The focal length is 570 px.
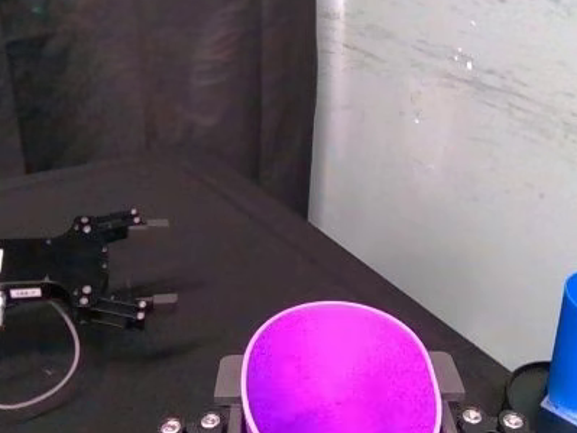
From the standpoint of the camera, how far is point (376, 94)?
1.00 m

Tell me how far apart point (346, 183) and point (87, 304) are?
2.551ft

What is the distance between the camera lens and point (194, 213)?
76.1cm

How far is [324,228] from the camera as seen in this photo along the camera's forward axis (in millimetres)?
1246

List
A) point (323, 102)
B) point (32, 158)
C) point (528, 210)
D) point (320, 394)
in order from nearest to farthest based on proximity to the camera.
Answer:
point (320, 394)
point (528, 210)
point (32, 158)
point (323, 102)

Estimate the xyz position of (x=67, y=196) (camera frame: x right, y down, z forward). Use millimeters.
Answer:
(-304, -28, 783)

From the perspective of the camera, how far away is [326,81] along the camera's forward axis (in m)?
1.12

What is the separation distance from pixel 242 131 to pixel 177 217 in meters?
0.29

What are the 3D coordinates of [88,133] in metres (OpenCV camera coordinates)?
(-0.309, -0.128, 0.879)

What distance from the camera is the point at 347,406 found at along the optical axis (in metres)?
0.17

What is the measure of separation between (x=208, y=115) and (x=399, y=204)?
371mm

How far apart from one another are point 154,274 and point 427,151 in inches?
19.93

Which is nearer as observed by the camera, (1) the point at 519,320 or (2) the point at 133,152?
(1) the point at 519,320

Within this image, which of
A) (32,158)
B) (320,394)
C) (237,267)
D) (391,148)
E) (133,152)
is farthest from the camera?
(391,148)

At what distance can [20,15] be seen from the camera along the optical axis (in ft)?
2.45

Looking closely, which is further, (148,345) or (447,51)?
(447,51)

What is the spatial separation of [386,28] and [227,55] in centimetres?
27.0

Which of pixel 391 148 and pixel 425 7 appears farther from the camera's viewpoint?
pixel 391 148

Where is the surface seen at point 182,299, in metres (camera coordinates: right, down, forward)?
(-0.110, 0.086, 0.600)

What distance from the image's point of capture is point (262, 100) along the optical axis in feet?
3.19

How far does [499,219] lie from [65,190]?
62.4 centimetres

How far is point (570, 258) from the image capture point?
2.456ft

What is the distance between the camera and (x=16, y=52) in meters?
0.76
